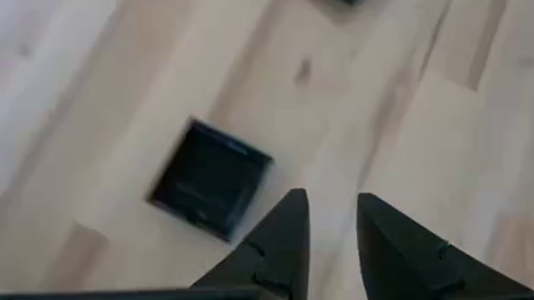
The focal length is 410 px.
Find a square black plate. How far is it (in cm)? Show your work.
Pixel: (205, 188)
Edge pixels: (188, 220), (230, 137)
Span in the image = √((230 − 188)² + (220 − 137)²) = 93 px
Actual span ≈ 6.0 cm
Distance = focal length × actual span ÷ span in the image = 410 × 6.0 ÷ 93 = 26.5 cm
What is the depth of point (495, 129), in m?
0.309
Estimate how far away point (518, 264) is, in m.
0.288
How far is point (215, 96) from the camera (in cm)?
29.2
